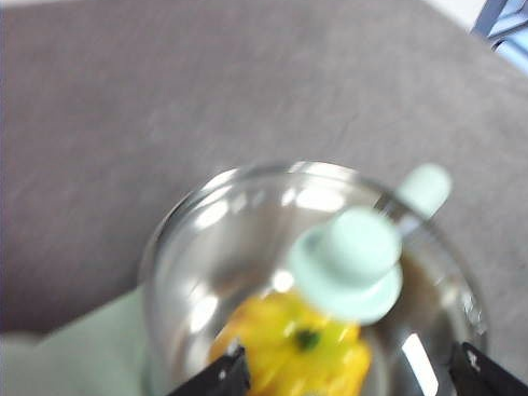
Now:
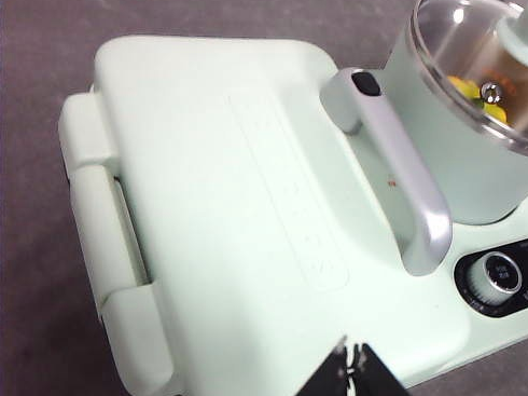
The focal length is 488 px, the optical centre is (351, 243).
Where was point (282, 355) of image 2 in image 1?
out of view
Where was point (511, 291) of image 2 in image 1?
out of view
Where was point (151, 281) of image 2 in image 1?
out of view
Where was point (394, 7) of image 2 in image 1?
[181, 119]
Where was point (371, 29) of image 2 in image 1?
[153, 169]
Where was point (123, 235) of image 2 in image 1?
out of view
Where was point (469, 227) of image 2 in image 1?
out of view
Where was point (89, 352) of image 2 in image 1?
out of view
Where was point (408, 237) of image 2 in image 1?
out of view
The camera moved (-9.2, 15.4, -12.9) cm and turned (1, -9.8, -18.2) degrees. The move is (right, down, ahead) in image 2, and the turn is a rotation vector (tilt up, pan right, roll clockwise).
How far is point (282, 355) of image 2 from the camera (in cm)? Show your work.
Match in image 1: out of view, so can't triangulate
Depth ≈ 23.9 cm
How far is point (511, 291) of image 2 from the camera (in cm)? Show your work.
Match in image 1: out of view, so can't triangulate
Depth ≈ 33.2 cm
